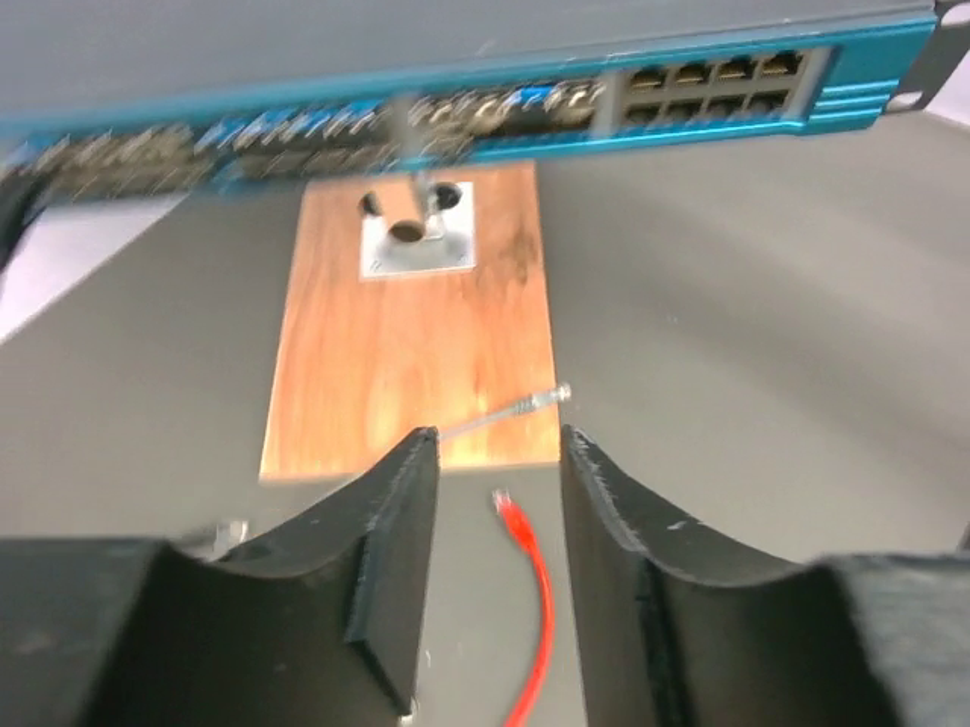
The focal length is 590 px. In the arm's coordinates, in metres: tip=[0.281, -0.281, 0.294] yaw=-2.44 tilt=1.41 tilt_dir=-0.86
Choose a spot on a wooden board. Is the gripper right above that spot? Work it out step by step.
Wooden board: at (388, 356)
Going straight down, the gripper lands at: (540, 611)
Offset right in the picture ≈ -0.112 m
Offset up in the picture ≈ 0.188 m
Picture right, in the arm's axes = (cos(yaw), sin(yaw)) = (cos(-2.44), sin(-2.44)) = (-0.764, -0.645)
Picture up, in the arm's axes = (-sin(yaw), cos(yaw)) = (0.645, -0.764)
Move = offset right × picture right + offset up × picture up = -0.112 × (-0.764, -0.645) + 0.188 × (0.645, -0.764) = (0.207, -0.071) m
Target = tip + move = (0.281, -0.281) + (0.207, -0.071) = (0.488, -0.352) m
Length of the move = √(0.207² + (-0.071)²) = 0.219 m
Lined up (within 0.02 m)? 0.219 ≥ 0.02, so no
